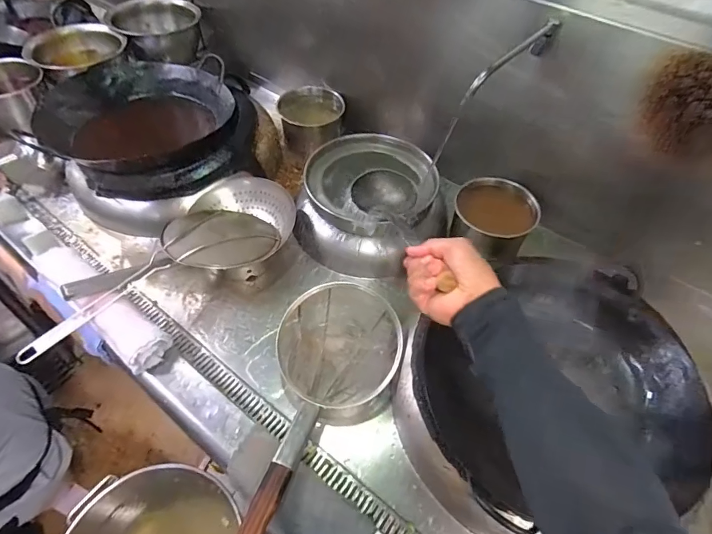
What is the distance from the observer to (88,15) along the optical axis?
146.4 cm

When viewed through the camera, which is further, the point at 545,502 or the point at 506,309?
the point at 506,309

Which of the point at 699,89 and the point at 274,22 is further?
the point at 274,22

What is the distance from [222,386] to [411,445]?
0.38 m

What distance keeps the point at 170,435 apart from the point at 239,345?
76.6 cm

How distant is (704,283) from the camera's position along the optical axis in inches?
40.89

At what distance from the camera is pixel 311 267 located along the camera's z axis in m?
1.00

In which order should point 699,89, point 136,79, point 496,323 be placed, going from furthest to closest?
point 136,79 > point 699,89 > point 496,323

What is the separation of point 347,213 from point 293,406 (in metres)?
0.40

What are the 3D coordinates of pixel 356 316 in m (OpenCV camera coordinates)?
(0.002, 0.109, 0.918)

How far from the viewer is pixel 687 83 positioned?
0.70 metres

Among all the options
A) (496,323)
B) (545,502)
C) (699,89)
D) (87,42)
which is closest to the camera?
(545,502)

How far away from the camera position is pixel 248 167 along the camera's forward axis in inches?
41.15

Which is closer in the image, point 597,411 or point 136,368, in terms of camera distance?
point 597,411

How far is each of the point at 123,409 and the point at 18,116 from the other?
95.6 centimetres

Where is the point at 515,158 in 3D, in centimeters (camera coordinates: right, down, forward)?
(39.3, -26.7, 102.3)

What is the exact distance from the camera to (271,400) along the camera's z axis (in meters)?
0.80

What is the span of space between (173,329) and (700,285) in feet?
4.16

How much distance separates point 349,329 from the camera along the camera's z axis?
0.84 m

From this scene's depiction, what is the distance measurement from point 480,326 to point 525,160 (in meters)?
0.73

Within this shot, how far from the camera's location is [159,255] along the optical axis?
2.771ft

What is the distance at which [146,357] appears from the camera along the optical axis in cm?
74.6

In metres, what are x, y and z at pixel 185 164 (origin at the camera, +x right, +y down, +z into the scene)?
(-0.403, -0.242, 1.001)
